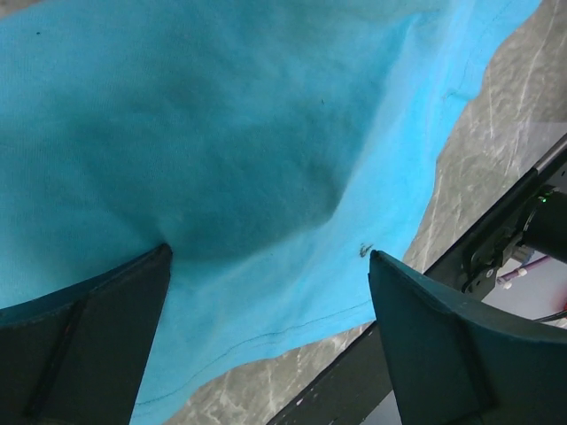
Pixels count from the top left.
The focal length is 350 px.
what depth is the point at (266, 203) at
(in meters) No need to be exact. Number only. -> 0.17
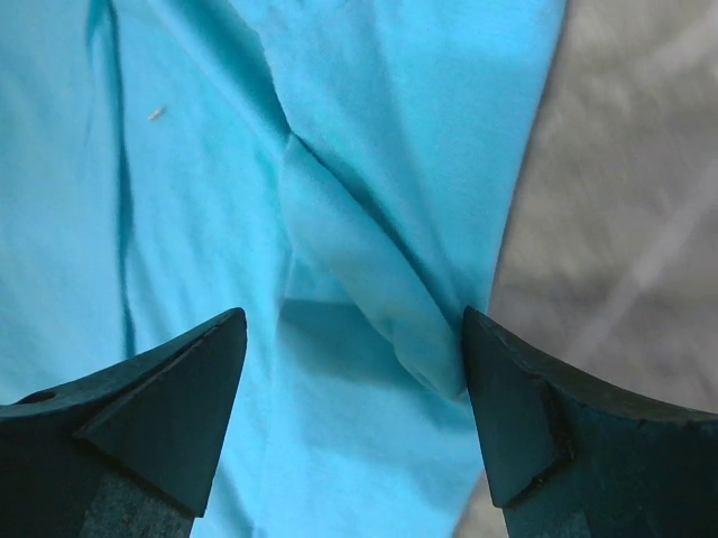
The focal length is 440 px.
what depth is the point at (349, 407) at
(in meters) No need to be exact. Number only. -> 0.16
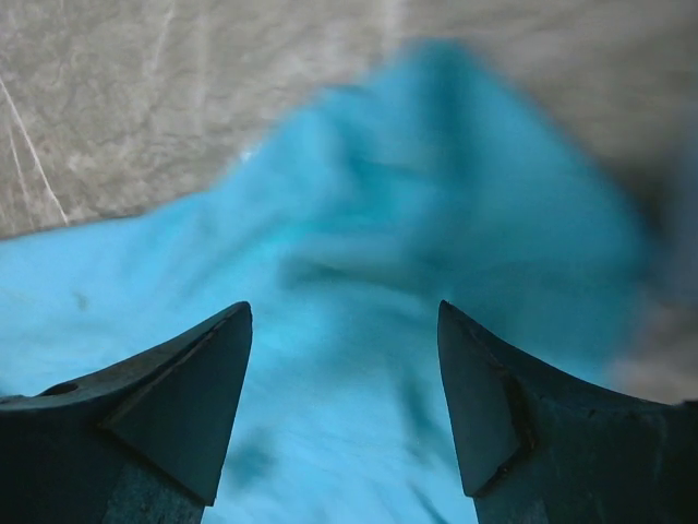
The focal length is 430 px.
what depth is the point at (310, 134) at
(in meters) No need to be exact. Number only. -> 0.15
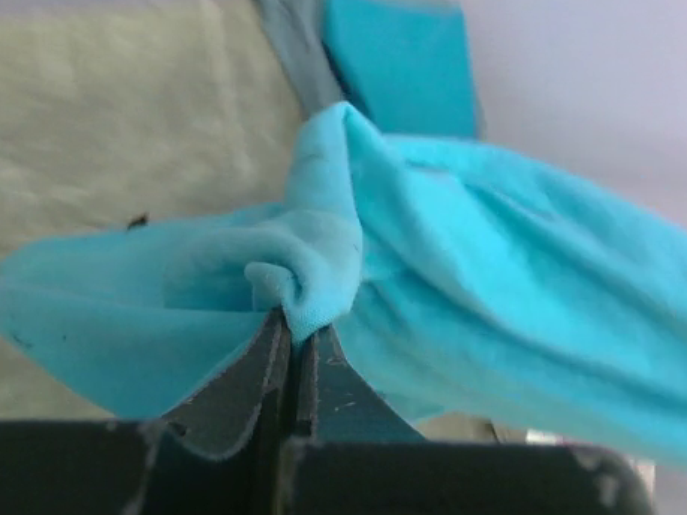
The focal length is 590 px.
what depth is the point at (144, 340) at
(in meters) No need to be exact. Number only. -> 0.15
